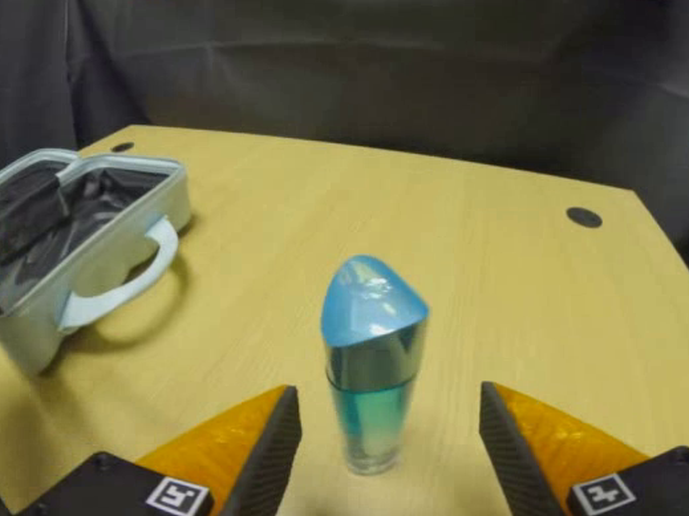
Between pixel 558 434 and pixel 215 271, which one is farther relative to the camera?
pixel 215 271

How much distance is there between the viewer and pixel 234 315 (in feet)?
1.247

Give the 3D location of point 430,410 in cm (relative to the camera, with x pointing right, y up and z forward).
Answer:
(6.1, -13.2, 29.2)

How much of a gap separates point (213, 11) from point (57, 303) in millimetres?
711

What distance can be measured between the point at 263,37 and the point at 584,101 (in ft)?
1.928

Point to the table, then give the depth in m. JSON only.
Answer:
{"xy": [497, 254], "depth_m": 0.459}

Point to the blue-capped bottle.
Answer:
(371, 360)

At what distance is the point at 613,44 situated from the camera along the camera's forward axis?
1.559ft

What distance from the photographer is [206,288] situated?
411 mm

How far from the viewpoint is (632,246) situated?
1.504 ft

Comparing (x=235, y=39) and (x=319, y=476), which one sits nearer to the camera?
(x=319, y=476)

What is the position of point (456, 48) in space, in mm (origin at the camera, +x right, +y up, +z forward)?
(170, 371, 563)

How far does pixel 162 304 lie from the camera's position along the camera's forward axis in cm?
38.6

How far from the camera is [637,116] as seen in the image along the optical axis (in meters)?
0.540

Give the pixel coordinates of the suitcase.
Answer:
[78, 247]

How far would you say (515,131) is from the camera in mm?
627

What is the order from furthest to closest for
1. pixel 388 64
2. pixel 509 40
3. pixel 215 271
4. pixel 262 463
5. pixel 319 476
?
pixel 388 64 > pixel 509 40 > pixel 215 271 > pixel 319 476 > pixel 262 463

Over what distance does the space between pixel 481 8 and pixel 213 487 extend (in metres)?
0.686

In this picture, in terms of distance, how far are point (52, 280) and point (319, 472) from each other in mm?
257

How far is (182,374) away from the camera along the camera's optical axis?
0.317m
